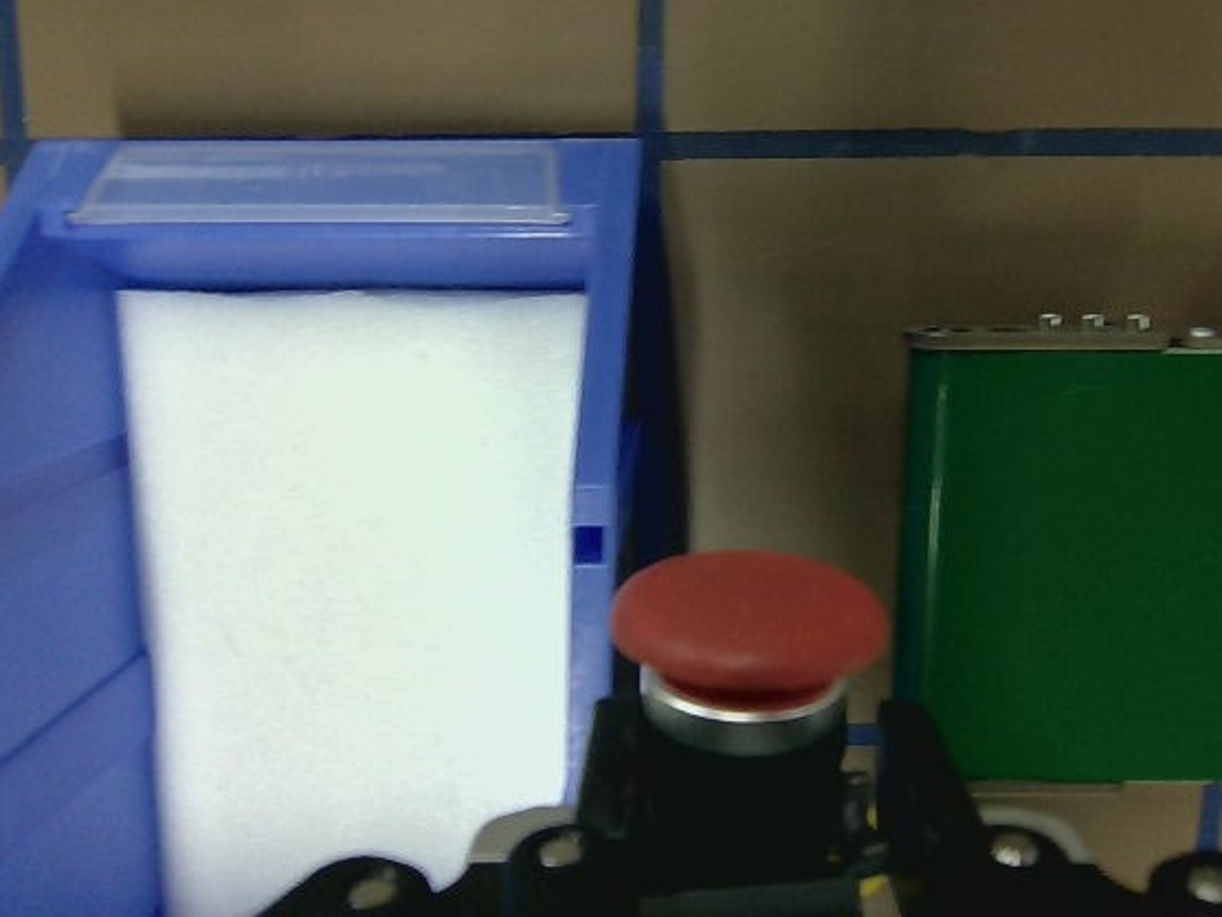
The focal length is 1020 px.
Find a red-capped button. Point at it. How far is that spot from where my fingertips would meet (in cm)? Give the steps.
Where the fingertips would meet: at (775, 759), depth ≈ 16.0 cm
Red-capped button: at (746, 630), depth ≈ 13.5 cm
Forward = object depth − fingertip depth = 13.5 − 16.0 = -2.5 cm
Right of the fingertips ≈ -0.6 cm
Down from the fingertips ≈ -2.6 cm
Total distance = √(forward² + right² + down²) = √((-2.5)² + (-0.6)² + (-2.6)²) = 3.7 cm
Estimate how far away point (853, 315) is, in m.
0.396
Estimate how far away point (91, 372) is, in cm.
32.9
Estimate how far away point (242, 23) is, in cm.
37.5
